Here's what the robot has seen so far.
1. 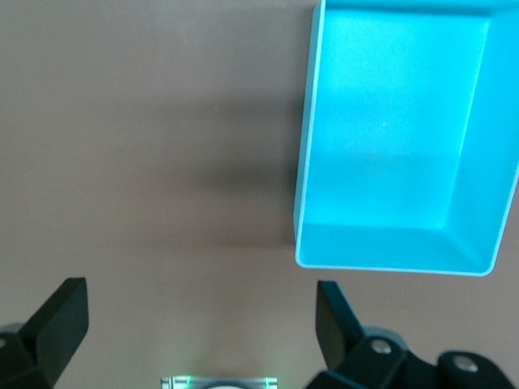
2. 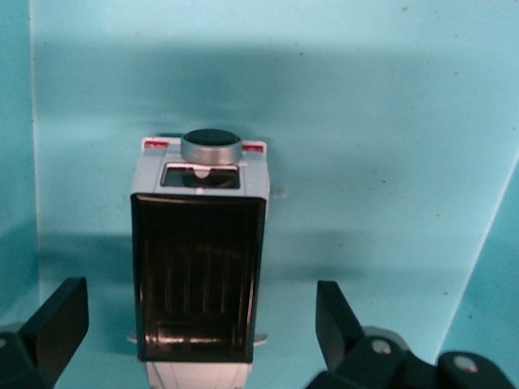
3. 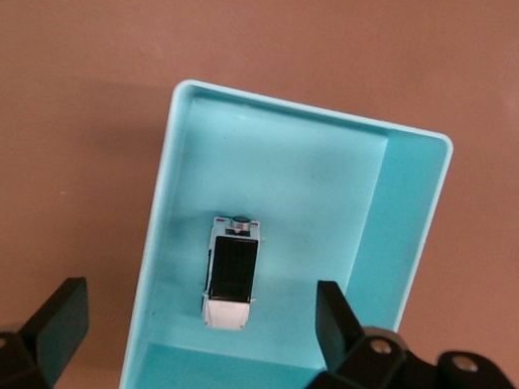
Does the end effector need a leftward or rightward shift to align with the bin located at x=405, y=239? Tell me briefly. Right, no doubt.
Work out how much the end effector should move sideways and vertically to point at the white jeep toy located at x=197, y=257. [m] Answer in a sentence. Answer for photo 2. Move 0.001 meters left and 0.027 meters up to align with the white jeep toy located at x=197, y=257.
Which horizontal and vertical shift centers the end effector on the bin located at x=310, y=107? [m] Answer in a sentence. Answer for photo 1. Move the gripper 0.101 meters right and 0.074 meters up.
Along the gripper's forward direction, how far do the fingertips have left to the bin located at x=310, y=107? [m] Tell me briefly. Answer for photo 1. Looks like 0.281 meters.
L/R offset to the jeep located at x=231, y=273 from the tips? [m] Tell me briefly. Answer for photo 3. Something like 0.013 meters right.
